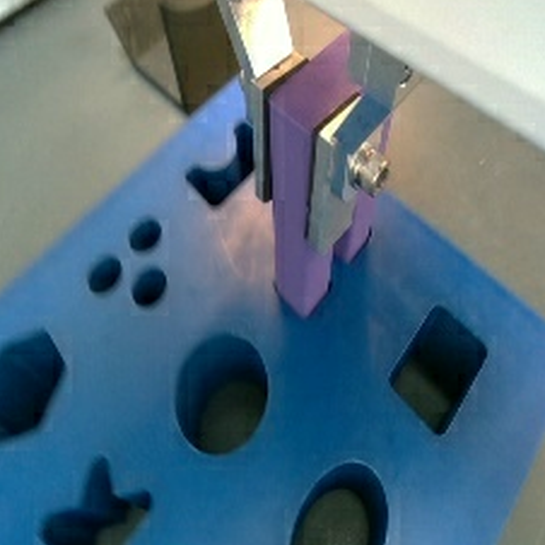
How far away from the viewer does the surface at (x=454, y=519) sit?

14.4 cm

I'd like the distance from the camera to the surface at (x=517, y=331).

17.4 cm

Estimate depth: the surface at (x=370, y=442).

15.8 cm

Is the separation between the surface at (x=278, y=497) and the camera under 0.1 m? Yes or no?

No

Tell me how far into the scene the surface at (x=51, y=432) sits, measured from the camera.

16.9 cm

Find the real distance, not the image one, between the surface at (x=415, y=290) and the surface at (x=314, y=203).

8.0 cm

